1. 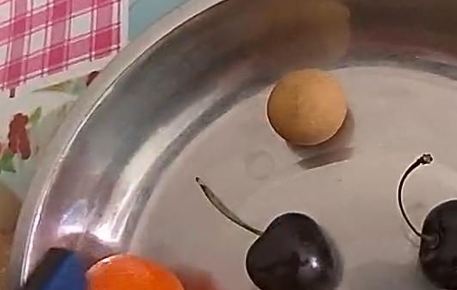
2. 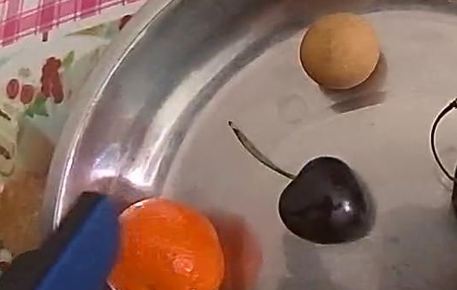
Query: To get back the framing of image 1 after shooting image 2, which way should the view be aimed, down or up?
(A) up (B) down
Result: (A) up
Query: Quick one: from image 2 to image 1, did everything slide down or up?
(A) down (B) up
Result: (A) down
